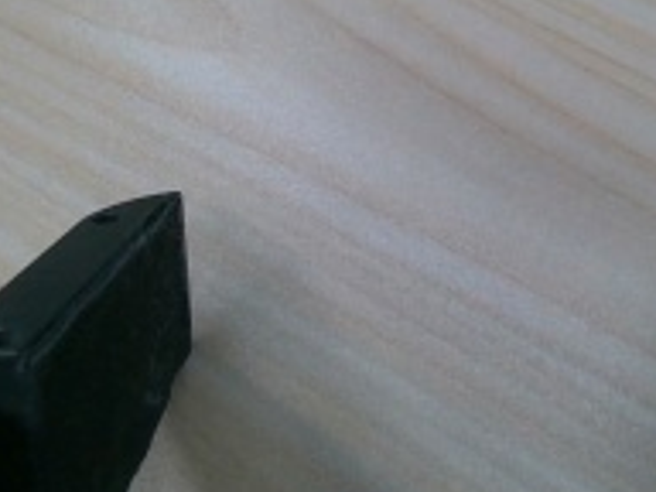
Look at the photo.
Operator: closer one? the surface at (497,305) / the surface at (148,264)
Reply in plain English.
Robot: For the surface at (497,305) versus the surface at (148,264), closer to the camera is the surface at (148,264).
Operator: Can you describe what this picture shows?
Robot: A black, angular gripper finger pokes in from the lower left over a pale surface with wood grain.
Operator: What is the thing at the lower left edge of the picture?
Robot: Probably a gripper finger
Operator: Please tell me the depth of the tabletop near (452,80) as seen from the camera. Use cm. Reply in plain English.
Robot: Looking through the camera, the tabletop near (452,80) is about 12.3 cm away.
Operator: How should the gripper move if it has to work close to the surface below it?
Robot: Lower it slowly and stop at light contact so the surface doesn't get scratched.
Operator: What's the range from the camera to the surface at (52,322) in cm? Reply in plain English.
Robot: From where the picture was taken, the surface at (52,322) is about 6.5 cm away.
